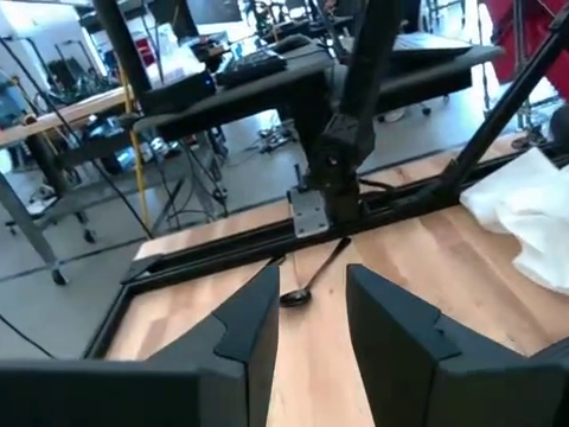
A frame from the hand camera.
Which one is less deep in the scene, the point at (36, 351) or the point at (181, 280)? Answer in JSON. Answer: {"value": "point at (181, 280)"}
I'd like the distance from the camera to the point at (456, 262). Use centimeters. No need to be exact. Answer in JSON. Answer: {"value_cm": 46}
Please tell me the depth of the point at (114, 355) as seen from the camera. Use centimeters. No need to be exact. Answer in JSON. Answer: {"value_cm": 50}
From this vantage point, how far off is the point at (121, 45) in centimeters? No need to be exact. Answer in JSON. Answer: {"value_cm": 81}
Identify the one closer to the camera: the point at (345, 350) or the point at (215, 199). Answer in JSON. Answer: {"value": "point at (345, 350)"}
